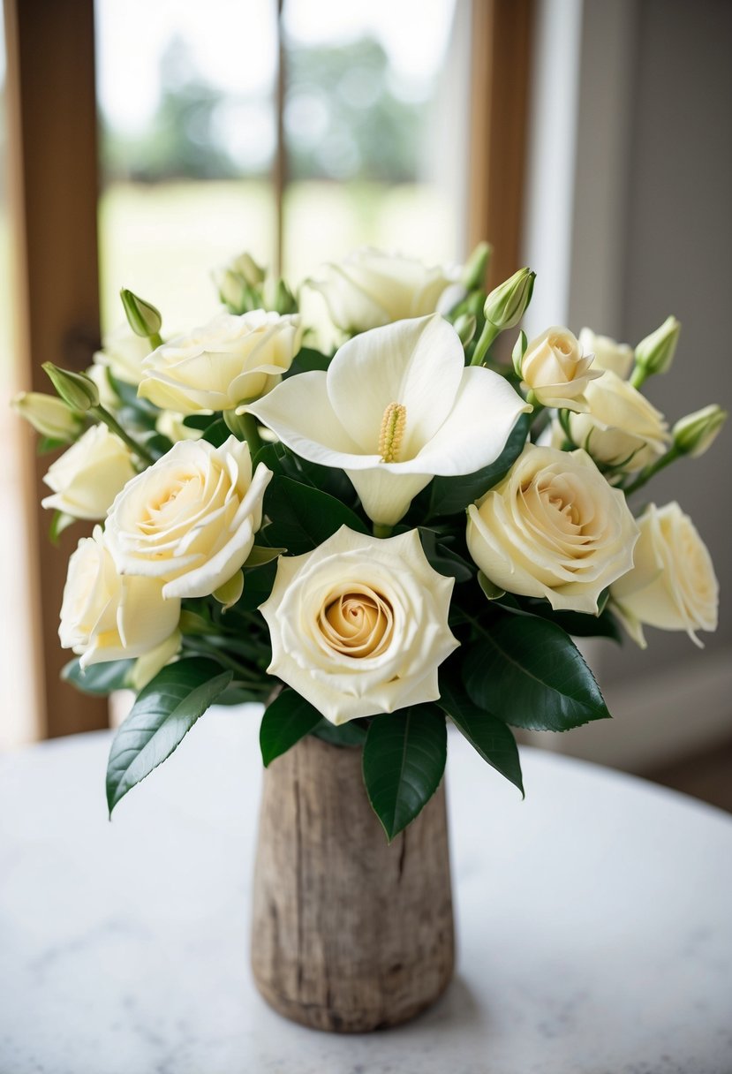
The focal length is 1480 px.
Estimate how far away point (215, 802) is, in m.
1.179
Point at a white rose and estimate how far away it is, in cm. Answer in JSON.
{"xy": [361, 625], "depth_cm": 70.6}
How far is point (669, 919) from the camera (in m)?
1.016
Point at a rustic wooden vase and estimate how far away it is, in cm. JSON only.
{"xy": [347, 898], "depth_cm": 84.8}
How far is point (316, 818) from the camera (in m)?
0.847
